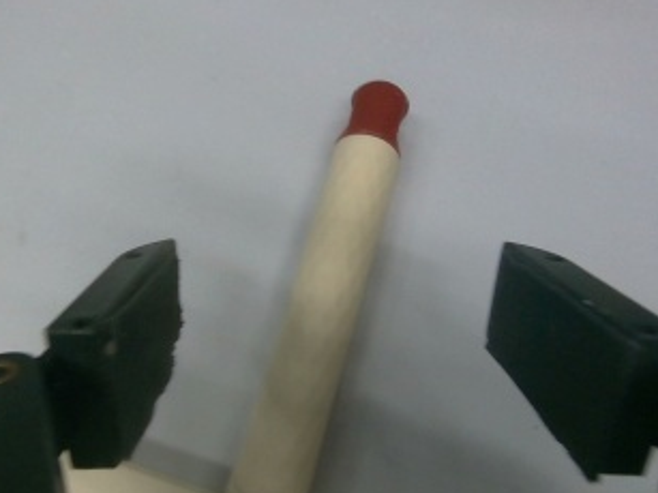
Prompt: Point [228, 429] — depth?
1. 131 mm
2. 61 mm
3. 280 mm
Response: 1

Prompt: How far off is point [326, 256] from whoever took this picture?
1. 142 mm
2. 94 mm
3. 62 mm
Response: 1

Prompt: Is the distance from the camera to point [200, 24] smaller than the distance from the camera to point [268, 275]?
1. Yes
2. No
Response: 2

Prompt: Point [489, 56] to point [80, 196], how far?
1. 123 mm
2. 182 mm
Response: 2

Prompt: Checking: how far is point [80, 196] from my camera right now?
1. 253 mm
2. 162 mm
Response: 2

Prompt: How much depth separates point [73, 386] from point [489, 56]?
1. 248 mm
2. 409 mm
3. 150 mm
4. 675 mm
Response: 3

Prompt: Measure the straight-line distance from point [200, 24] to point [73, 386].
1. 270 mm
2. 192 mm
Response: 2

